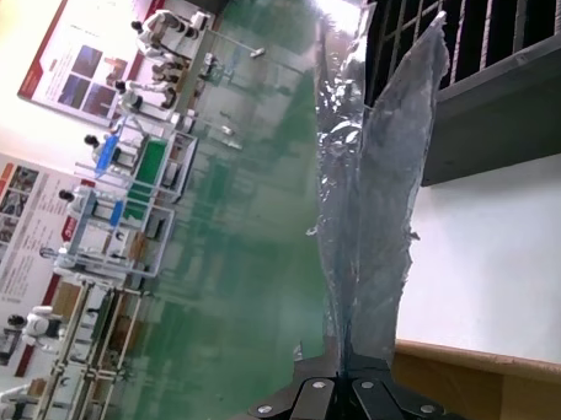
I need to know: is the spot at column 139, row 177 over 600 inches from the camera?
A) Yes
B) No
B

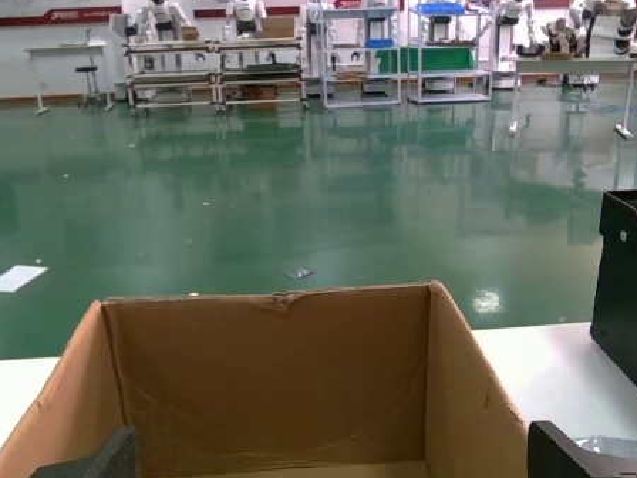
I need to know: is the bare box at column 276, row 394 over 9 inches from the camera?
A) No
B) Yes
B

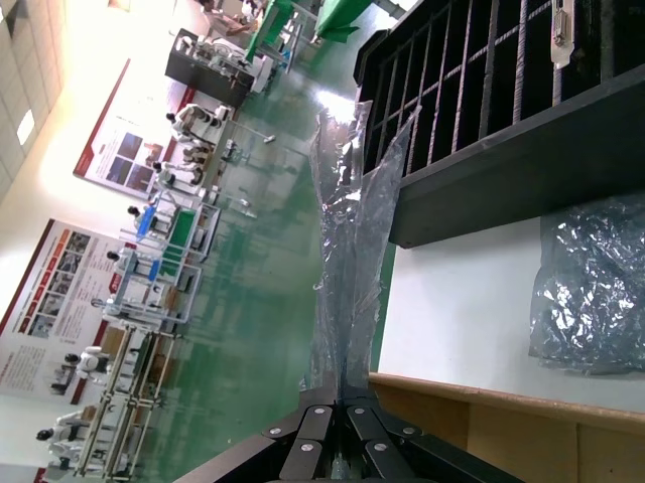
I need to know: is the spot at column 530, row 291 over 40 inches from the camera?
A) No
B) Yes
A

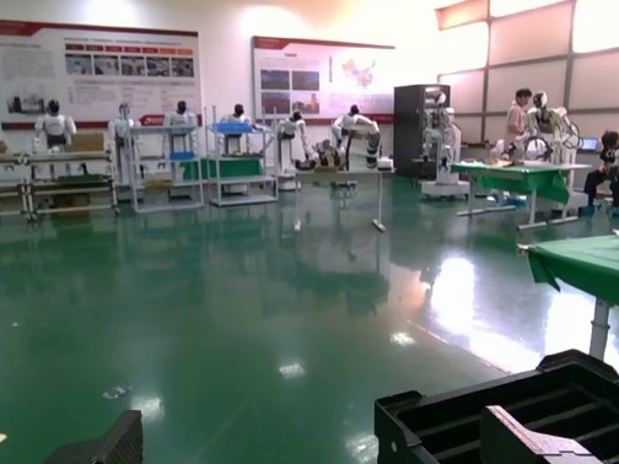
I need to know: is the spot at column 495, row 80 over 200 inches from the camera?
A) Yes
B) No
A

